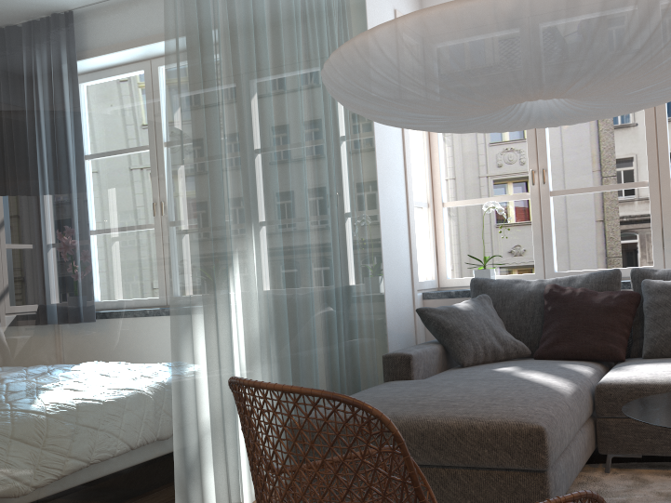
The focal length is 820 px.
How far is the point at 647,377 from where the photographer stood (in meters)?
3.53

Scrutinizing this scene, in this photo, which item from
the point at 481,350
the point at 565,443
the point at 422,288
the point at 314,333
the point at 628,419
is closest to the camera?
the point at 565,443

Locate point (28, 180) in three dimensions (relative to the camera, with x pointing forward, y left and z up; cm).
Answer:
(226, 84, 19)

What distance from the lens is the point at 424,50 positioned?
2.35 m

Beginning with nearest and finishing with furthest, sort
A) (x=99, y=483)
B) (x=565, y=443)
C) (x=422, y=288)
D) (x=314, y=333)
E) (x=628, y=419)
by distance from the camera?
(x=99, y=483) → (x=565, y=443) → (x=628, y=419) → (x=314, y=333) → (x=422, y=288)

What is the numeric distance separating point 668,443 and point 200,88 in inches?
93.3

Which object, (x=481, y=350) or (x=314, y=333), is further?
(x=481, y=350)

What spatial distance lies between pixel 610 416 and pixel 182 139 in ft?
6.97

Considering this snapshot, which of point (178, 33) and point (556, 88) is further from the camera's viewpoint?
point (178, 33)

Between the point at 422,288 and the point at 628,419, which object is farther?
the point at 422,288

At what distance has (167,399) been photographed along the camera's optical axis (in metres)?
2.73

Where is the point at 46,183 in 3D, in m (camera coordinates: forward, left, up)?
(2.32, 0.81, 0.19)

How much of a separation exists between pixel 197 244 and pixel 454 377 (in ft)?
4.70

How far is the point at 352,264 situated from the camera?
420 centimetres

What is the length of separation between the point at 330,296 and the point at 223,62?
1256 millimetres

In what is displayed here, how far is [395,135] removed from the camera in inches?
193

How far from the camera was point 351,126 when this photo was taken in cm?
432

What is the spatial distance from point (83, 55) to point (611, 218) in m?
59.3

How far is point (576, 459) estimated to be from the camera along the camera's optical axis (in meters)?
3.12

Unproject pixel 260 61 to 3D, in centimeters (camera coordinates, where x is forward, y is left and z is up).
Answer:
(349, 32, 80)

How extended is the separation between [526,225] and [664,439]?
59898mm

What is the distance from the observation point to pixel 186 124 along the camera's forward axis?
296 cm

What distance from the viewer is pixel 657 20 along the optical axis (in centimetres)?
221
